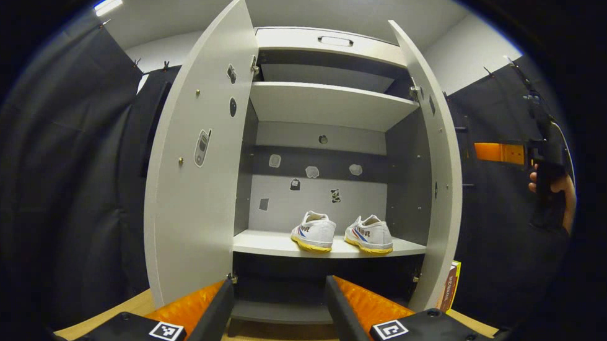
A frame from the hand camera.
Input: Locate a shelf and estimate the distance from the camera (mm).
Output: (279,247), 404 mm
